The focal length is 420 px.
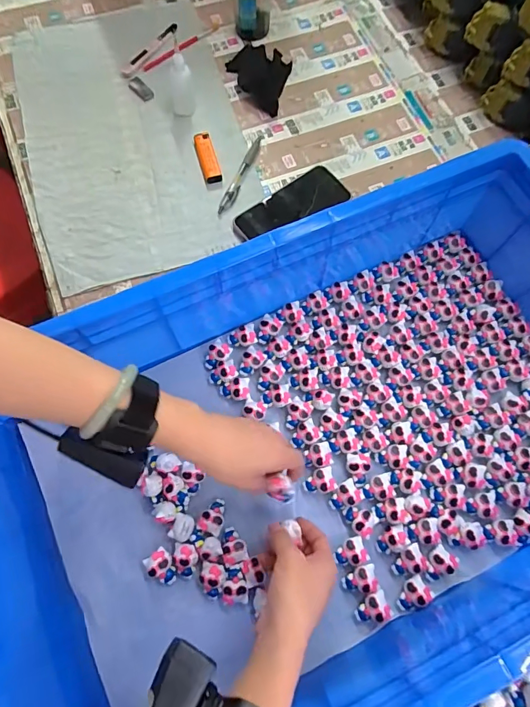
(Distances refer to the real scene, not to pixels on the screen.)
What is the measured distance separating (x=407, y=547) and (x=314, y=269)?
318 millimetres

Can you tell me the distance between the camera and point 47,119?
2.146 ft

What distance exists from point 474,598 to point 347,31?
0.837 meters

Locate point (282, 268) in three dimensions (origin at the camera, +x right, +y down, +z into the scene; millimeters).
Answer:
(18, -91, 450)

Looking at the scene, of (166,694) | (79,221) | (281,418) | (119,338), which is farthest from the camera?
(79,221)

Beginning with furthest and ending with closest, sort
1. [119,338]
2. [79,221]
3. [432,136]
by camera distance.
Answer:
[432,136]
[79,221]
[119,338]

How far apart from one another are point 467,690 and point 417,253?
45.4 cm

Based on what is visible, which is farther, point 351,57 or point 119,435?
point 351,57

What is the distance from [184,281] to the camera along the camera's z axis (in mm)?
388

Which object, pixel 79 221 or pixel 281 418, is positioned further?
pixel 79 221

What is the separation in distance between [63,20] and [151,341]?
0.648 meters

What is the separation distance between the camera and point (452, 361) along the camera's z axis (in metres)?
0.499

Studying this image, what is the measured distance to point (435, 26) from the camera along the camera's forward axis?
0.673m

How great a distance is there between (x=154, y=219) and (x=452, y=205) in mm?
389

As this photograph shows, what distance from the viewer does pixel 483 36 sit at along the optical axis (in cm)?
60.4

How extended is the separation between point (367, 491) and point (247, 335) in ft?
0.730

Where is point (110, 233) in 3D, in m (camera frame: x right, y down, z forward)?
(-0.215, -0.166, 0.584)

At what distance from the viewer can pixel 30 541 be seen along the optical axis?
1.406ft

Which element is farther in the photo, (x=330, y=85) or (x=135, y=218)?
(x=330, y=85)

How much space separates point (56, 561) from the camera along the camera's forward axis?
445mm

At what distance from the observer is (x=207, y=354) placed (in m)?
0.507

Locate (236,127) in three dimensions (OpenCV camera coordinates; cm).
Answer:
(-4.4, -34.7, 64.7)

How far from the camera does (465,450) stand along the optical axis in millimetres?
460
